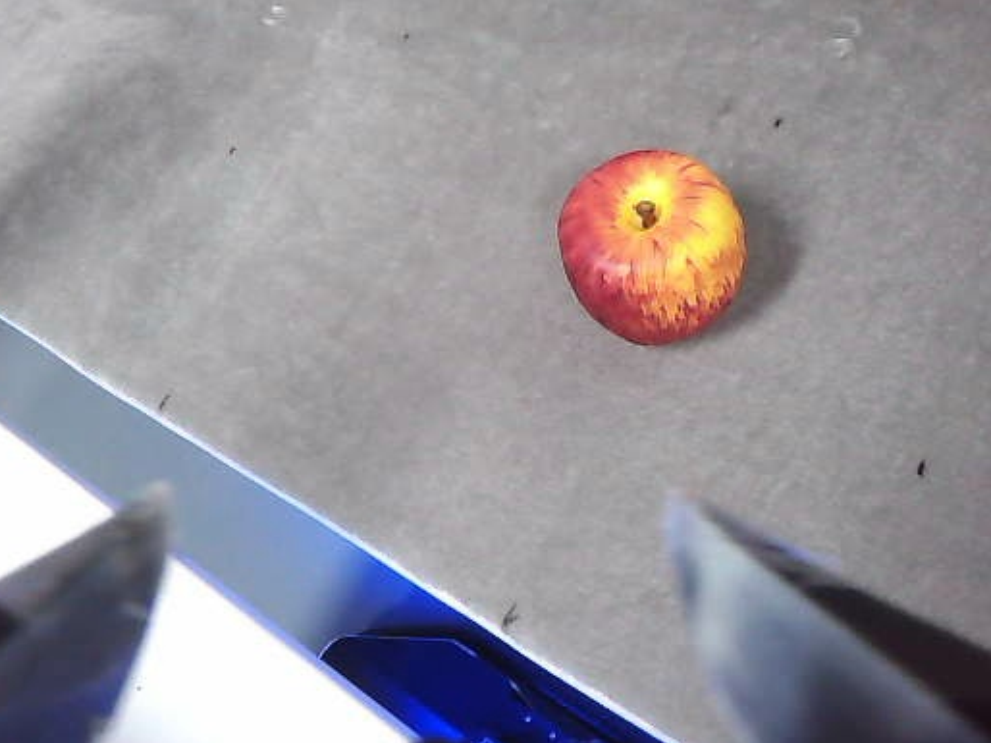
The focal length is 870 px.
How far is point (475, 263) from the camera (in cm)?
42.1
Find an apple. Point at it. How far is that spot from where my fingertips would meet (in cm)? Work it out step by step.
Where the fingertips would meet: at (423, 516), depth ≈ 13.4 cm
Apple: at (650, 224), depth ≈ 32.9 cm
Ahead = object depth - fingertip depth = 32.9 - 13.4 = 19.5 cm
Right of the fingertips ≈ 8.6 cm
Down from the fingertips ≈ -7.3 cm
Total distance = √(ahead² + right² + down²) = √(19.5² + 8.6² + (-7.3)²) = 22.5 cm
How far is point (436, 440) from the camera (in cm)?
39.2
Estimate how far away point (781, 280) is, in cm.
36.2
